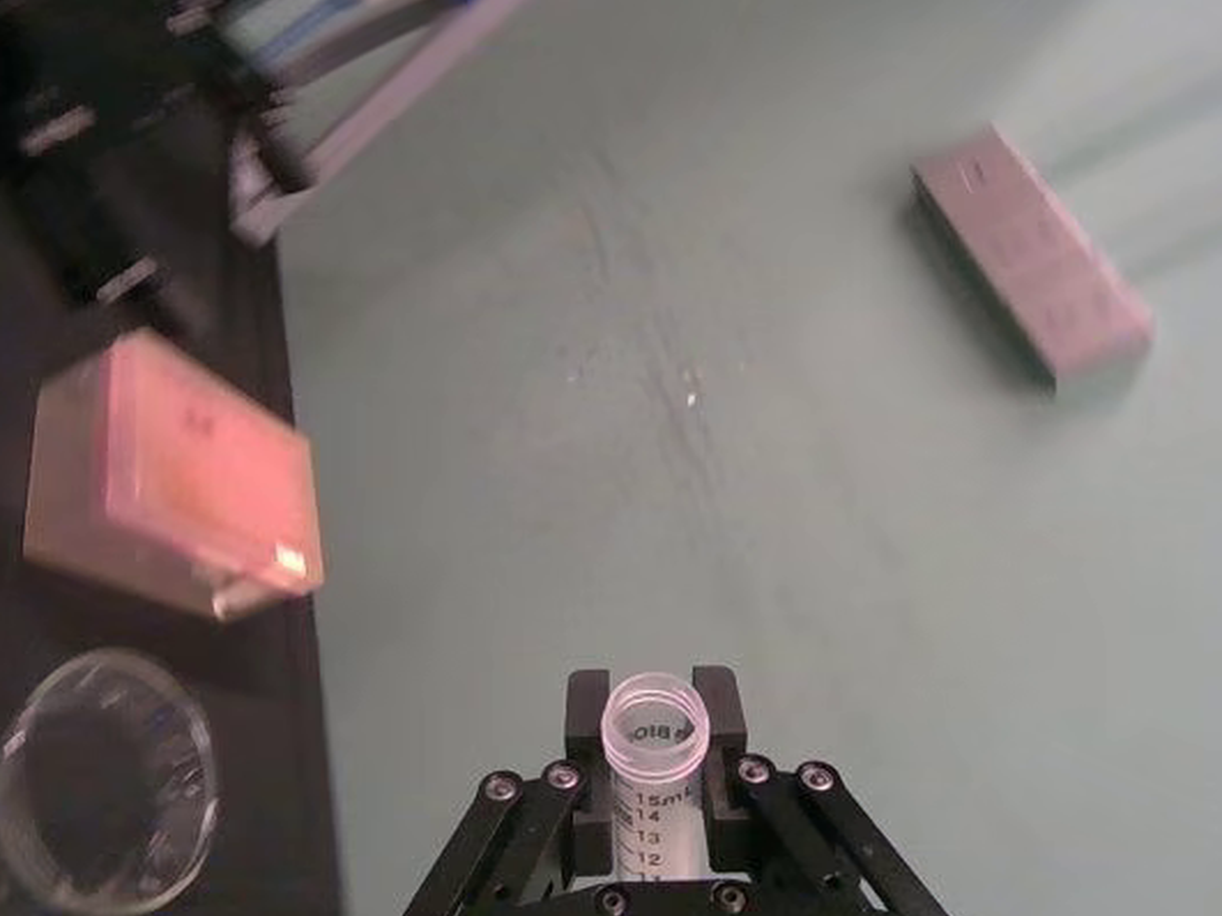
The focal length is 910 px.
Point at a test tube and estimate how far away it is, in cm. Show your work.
Location: (652, 728)
Opposite edges: (613, 776), (700, 776)
Span in pixels = 700 - 613 = 87 px
Real span ≈ 1.4 cm
Distance from the camera = focal length * real span / span in pixels = 910 * 1.4 / 87 = 14.6 cm
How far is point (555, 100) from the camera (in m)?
1.129
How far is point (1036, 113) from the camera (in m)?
0.887
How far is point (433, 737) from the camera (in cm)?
82.7
